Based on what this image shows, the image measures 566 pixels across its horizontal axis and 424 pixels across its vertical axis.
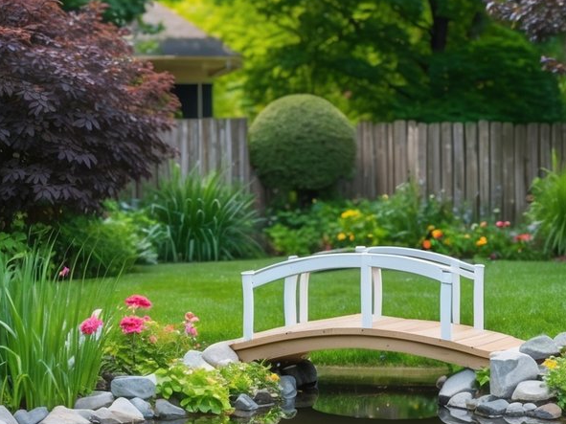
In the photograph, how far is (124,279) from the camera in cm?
1345

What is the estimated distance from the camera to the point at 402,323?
9842 millimetres

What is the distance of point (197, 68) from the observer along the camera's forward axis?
2619cm

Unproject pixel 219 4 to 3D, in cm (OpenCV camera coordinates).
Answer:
(-111, -367, 2297)

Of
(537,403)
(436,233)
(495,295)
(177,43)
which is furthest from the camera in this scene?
(177,43)

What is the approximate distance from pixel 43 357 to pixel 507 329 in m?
3.89

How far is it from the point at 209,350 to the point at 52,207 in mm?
4661

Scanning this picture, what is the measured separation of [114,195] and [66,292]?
450 centimetres

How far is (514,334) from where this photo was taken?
34.0 feet

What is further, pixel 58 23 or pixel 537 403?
pixel 58 23

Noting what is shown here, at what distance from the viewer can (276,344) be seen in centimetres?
967

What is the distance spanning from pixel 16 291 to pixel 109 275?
4.91 metres

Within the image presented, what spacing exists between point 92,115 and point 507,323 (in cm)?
488

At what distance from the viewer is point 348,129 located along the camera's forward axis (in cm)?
1757

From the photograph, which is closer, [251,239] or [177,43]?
[251,239]

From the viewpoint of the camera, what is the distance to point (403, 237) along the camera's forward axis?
15620 millimetres

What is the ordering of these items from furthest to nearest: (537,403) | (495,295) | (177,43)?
(177,43)
(495,295)
(537,403)

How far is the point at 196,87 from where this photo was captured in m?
28.3

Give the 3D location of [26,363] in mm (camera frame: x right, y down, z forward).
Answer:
(-1732, 1023, 8676)

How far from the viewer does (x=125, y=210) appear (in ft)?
54.3

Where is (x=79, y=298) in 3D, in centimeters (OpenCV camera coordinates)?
(-142, 60, 897)

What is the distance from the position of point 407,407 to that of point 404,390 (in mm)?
652
